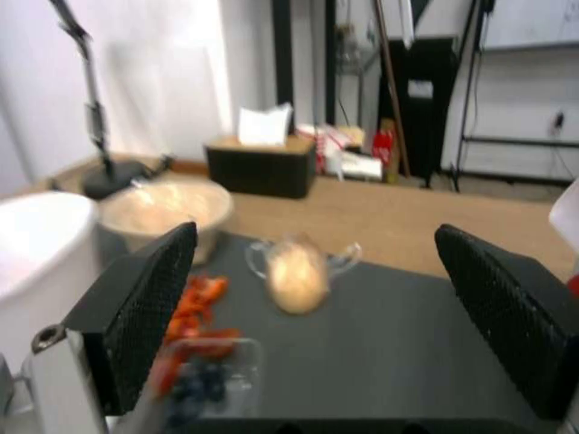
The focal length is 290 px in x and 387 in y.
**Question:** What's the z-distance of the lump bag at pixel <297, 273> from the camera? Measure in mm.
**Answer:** 360 mm

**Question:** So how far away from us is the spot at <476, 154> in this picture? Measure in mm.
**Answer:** 2324 mm

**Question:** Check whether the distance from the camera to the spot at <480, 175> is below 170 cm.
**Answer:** no

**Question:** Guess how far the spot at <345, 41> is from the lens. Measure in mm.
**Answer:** 1596 mm

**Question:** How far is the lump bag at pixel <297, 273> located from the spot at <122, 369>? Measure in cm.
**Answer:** 29.4 cm

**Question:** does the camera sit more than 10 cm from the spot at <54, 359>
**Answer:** no

